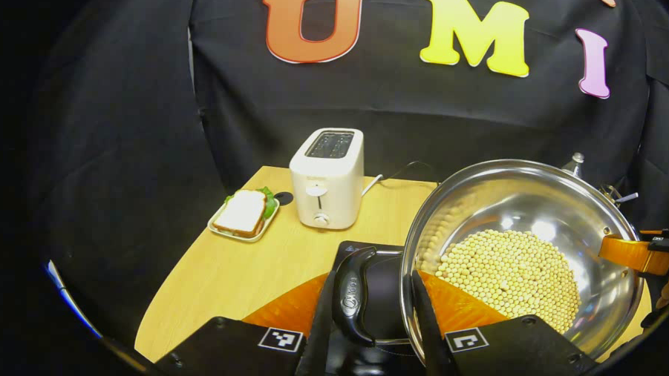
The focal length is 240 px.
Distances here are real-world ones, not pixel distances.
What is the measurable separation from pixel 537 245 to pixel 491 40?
2.008ft

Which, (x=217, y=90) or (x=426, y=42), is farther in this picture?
(x=217, y=90)

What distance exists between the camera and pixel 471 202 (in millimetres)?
187

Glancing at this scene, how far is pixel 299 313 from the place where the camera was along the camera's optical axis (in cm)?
9.6

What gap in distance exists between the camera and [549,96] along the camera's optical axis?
1.433 ft

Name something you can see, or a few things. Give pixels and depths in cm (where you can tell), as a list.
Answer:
- white toaster (326, 178): 37.7 cm
- sandwich (243, 214): 42.8 cm
- steel pot (561, 213): 16.4 cm
- black induction cooktop (371, 361)

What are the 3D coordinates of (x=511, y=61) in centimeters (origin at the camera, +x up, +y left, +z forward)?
(39.7, -46.7, 42.5)

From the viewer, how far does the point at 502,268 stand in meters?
0.16

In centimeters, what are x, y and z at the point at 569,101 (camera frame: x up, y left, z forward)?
(30.6, -72.7, 41.6)

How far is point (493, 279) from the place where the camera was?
15.9 centimetres

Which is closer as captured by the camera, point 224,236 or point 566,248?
point 566,248

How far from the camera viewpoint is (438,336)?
0.221 feet

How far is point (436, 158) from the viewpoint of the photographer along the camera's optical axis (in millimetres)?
629

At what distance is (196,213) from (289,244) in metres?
0.47

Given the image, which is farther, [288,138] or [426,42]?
[288,138]

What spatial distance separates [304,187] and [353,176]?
8.5cm

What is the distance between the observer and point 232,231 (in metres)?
0.40

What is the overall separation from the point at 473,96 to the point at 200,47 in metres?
0.83
